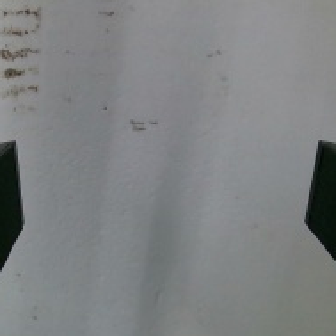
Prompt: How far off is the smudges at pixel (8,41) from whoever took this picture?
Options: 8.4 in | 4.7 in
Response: 8.4 in

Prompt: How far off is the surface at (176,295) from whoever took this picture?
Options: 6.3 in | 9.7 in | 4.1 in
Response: 9.7 in

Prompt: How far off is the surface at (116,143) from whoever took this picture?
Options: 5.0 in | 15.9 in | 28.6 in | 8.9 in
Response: 8.9 in

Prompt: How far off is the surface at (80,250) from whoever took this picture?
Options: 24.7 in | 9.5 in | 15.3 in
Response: 9.5 in

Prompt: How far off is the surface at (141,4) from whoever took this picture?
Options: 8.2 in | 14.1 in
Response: 8.2 in

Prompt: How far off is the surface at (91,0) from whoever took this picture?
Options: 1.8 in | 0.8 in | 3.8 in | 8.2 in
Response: 8.2 in

